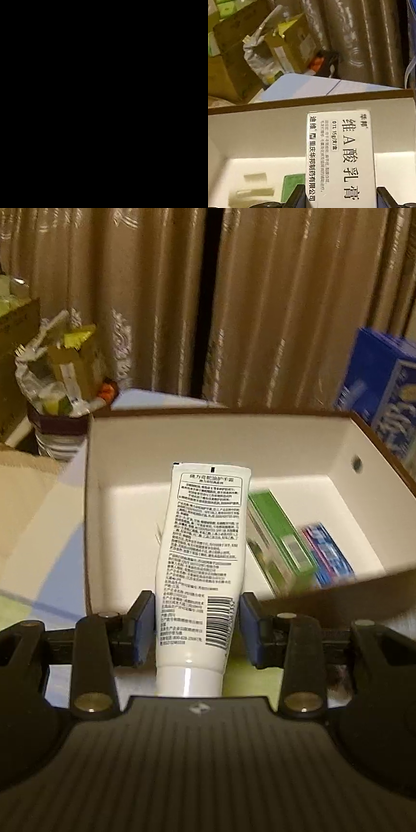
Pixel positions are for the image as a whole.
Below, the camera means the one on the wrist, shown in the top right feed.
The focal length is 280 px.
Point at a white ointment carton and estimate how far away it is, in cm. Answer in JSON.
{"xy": [342, 177], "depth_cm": 13.4}
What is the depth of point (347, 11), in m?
1.530
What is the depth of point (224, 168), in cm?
46.6
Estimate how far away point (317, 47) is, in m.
1.203
